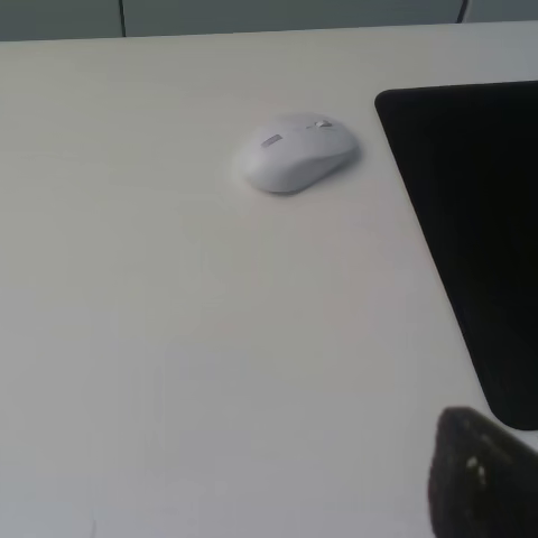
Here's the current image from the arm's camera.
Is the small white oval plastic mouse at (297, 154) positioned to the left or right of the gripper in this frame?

right

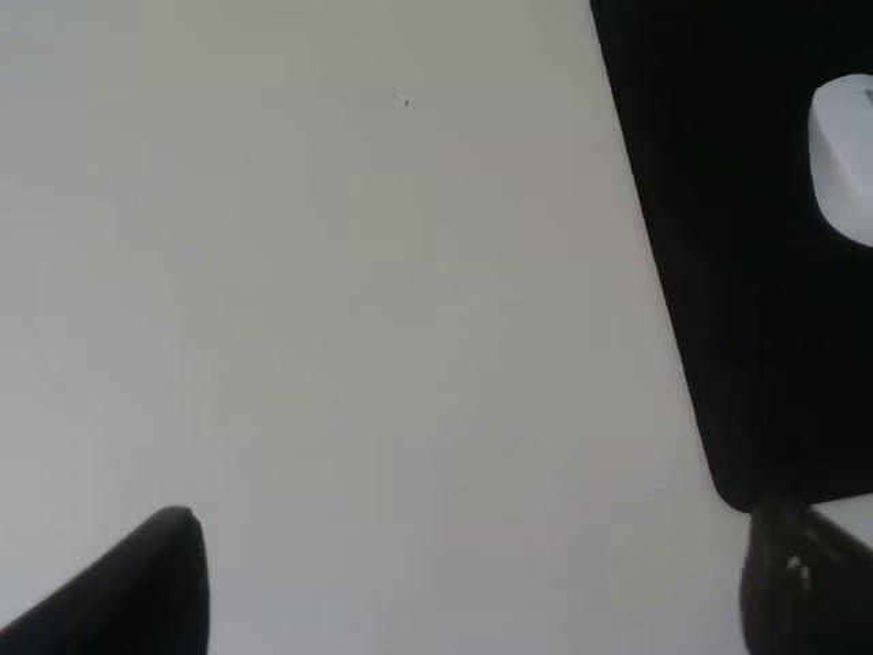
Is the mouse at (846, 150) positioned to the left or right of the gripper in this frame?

right

